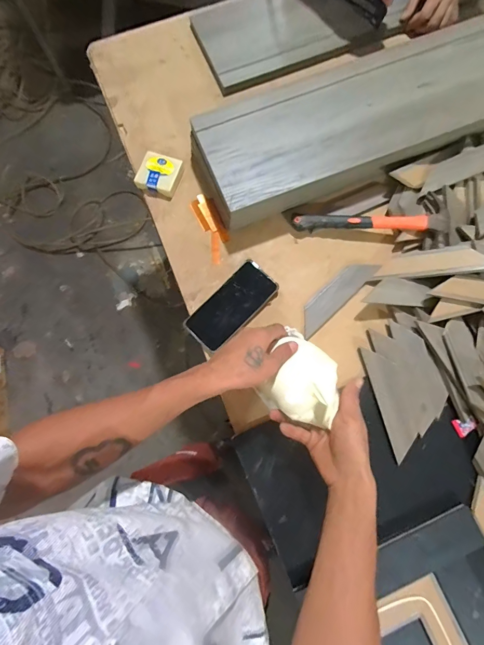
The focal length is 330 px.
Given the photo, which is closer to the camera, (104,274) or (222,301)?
(222,301)

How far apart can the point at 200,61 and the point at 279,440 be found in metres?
0.75

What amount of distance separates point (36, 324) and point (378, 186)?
138.9cm

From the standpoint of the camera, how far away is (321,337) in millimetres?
557

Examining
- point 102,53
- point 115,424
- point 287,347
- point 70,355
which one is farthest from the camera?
point 70,355

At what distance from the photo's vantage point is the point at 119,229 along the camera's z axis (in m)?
1.44

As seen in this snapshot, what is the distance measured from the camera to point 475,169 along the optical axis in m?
0.58

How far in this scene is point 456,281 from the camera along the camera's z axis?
1.709 feet

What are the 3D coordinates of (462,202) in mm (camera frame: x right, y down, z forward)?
(382, -207, 570)

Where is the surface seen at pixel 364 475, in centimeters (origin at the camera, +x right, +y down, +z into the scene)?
(13.9, 17.3, 37.2)

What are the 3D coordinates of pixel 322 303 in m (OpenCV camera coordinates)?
(0.140, -0.034, 0.570)

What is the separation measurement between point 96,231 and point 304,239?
1.13 meters

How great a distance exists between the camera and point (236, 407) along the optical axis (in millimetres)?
524

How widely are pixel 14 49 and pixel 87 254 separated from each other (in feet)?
2.91

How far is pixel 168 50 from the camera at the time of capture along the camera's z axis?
2.187 feet

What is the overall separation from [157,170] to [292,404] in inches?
18.80

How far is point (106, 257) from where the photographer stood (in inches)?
56.92

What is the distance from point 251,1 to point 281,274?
1.963ft

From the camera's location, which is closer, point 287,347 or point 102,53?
point 287,347

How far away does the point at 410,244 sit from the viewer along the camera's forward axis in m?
0.58

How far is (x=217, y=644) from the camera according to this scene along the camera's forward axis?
327 millimetres

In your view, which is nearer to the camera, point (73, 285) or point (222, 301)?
point (222, 301)

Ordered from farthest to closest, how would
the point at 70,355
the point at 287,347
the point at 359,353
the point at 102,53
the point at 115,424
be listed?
the point at 70,355, the point at 102,53, the point at 359,353, the point at 287,347, the point at 115,424
